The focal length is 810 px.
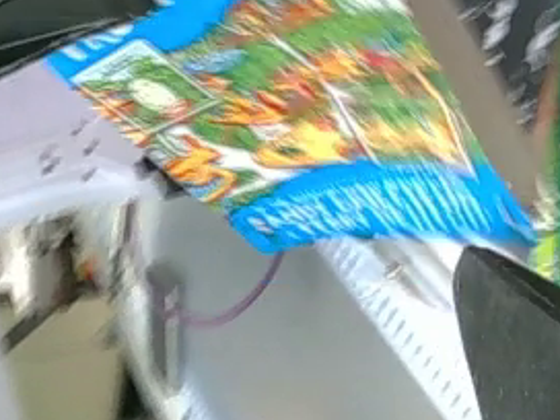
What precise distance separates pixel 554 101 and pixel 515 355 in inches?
8.92

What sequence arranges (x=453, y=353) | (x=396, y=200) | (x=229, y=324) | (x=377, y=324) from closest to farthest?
(x=396, y=200) < (x=453, y=353) < (x=377, y=324) < (x=229, y=324)

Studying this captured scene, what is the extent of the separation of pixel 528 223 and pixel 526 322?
0.173 meters

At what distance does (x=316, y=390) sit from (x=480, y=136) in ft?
1.553

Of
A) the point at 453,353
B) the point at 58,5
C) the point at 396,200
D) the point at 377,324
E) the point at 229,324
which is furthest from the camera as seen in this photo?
the point at 229,324

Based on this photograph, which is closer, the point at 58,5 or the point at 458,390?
the point at 58,5

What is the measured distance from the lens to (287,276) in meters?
0.714

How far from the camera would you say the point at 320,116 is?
0.271m

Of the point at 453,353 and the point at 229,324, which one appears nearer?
the point at 453,353

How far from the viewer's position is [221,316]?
845 millimetres

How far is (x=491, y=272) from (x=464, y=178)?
0.144m

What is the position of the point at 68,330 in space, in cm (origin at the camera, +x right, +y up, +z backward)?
(-77.2, -43.8, -293.6)

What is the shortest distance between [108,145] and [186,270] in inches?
15.54

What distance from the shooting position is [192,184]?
325 millimetres

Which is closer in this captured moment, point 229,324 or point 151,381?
point 229,324

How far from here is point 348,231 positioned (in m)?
0.324

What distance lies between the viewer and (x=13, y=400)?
259.6 centimetres

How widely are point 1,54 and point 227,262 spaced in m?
0.576

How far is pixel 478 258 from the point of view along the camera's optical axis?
141 millimetres

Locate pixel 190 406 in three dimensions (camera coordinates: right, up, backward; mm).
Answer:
(-106, -229, -955)

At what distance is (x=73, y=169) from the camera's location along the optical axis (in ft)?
1.737

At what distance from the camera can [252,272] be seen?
770 mm

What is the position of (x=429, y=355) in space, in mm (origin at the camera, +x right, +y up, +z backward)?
(100, -97, -556)
